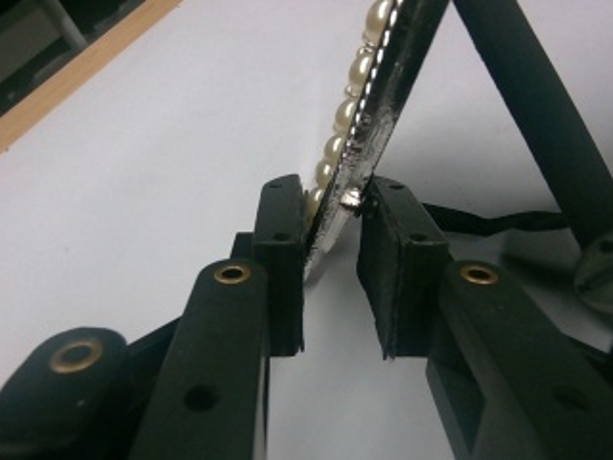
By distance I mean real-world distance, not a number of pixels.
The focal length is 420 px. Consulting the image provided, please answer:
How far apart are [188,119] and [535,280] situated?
0.220 m

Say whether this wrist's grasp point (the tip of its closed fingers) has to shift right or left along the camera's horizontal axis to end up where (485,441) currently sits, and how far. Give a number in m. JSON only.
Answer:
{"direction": "right", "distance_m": 0.022}

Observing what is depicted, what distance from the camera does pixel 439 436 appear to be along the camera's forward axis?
131 mm

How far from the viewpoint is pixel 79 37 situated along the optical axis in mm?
1545

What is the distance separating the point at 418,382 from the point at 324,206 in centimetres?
8.4

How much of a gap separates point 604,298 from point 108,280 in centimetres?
19.9

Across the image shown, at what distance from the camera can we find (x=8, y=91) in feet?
5.061

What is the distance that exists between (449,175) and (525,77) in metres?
0.097

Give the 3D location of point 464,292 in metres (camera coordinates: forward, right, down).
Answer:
(0.073, 0.028, 0.011)

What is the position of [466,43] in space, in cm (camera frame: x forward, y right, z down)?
(25.5, 9.8, -11.5)

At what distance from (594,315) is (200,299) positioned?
0.135 meters

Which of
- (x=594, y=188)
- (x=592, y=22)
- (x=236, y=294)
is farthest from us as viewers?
(x=592, y=22)

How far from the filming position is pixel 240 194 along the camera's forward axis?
21.9 centimetres

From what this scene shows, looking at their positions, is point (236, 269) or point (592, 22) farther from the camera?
point (592, 22)

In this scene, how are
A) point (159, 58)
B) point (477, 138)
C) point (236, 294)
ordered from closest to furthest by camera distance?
point (236, 294) → point (477, 138) → point (159, 58)

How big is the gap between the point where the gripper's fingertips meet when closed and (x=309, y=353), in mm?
72

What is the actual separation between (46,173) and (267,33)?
0.188m

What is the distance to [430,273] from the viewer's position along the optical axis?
0.083 m

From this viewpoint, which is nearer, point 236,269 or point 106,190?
point 236,269

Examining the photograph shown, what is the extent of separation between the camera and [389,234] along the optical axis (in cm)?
8.8

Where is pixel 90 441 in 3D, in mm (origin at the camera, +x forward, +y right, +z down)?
(52, -27, 26)

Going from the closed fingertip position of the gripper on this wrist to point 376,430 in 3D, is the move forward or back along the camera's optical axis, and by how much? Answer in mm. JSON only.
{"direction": "forward", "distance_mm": 29}

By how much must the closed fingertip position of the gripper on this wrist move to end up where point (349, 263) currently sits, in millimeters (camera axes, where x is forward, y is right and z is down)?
(71, 14, 19)

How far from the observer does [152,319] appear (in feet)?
0.601

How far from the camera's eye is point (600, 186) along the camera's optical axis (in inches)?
4.13

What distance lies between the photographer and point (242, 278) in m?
0.077

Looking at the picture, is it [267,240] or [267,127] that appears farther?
[267,127]
